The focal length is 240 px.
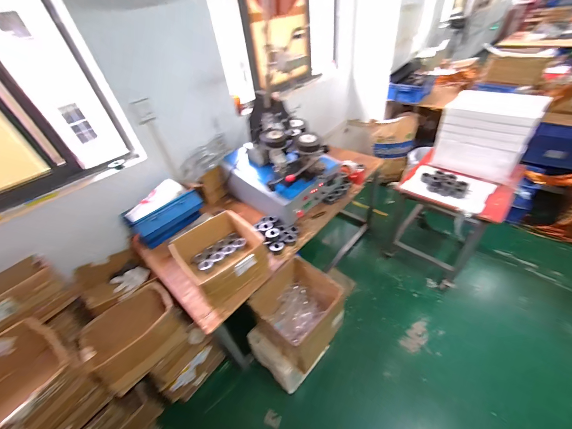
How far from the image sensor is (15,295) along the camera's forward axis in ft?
2.772

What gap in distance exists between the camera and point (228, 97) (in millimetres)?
1910

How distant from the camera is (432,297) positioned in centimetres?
156.4

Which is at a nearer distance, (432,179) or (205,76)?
(432,179)

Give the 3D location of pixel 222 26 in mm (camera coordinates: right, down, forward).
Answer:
(-432, -1288, 1645)

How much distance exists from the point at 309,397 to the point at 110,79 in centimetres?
185.0

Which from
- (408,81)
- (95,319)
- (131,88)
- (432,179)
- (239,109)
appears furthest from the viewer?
(408,81)

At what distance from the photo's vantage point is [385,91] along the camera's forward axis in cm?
215.1

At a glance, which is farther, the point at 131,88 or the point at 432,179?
the point at 432,179

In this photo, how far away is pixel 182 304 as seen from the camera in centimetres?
105.7

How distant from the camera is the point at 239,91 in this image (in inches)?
77.54

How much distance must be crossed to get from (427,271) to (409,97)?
1528 mm

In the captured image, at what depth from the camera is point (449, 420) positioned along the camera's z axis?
113.4cm

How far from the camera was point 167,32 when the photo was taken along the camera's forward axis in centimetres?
127.7

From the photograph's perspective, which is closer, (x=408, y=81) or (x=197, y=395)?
(x=197, y=395)

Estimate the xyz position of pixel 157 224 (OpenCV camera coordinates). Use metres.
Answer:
(-0.664, 0.051, 1.243)

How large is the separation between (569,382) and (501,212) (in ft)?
2.932

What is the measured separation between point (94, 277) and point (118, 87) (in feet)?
3.150

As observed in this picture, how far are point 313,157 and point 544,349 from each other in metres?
1.679

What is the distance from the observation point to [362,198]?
7.861 feet

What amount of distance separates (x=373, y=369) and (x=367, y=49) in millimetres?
2421

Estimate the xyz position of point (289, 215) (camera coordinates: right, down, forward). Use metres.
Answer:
(0.019, 0.004, 1.251)

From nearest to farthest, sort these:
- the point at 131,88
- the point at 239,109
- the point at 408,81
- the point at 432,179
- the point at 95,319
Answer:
the point at 95,319
the point at 131,88
the point at 432,179
the point at 239,109
the point at 408,81
